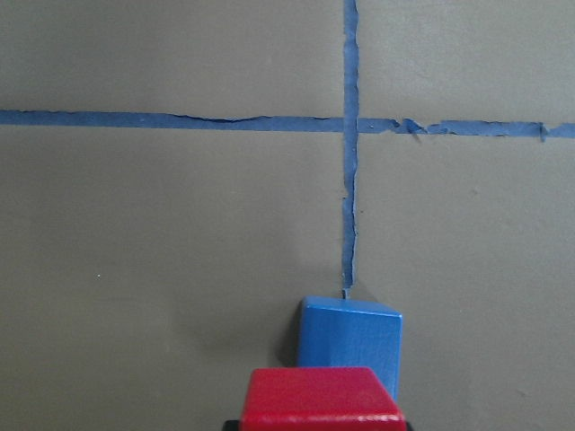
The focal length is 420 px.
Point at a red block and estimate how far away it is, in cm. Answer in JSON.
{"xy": [330, 399], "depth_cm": 14.3}
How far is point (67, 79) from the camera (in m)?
0.273
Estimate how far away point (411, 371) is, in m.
0.256
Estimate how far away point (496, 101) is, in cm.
27.5
